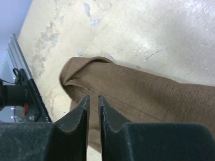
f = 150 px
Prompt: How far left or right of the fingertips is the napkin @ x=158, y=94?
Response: right: 0.084 m

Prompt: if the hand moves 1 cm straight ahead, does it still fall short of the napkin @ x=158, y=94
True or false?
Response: true

